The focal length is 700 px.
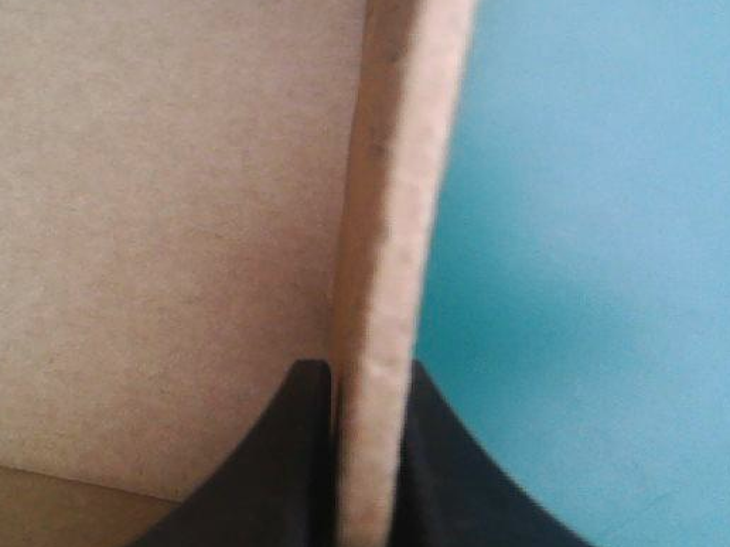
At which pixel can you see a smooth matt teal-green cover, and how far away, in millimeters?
(607,202), 166 millimeters

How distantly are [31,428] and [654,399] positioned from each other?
0.511ft

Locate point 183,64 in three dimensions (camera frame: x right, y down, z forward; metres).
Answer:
(-0.044, -0.050, 0.165)

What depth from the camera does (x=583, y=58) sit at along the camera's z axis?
0.162 metres

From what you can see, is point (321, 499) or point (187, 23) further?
point (187, 23)

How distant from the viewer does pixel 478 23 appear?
16.3 cm

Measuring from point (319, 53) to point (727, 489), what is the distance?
14.3 cm

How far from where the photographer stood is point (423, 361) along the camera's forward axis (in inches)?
6.93

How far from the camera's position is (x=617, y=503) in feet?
0.580

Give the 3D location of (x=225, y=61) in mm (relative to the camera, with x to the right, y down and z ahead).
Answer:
(-33, -51, 164)

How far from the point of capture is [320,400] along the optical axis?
0.339 ft

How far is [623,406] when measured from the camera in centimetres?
17.3

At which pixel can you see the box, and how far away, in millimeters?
(125, 160), 169 millimeters

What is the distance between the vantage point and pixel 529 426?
0.176 metres

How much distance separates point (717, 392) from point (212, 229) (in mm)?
127

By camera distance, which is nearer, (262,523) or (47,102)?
(262,523)

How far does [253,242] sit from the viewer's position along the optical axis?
0.171 metres

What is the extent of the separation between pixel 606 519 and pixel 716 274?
6.5 centimetres
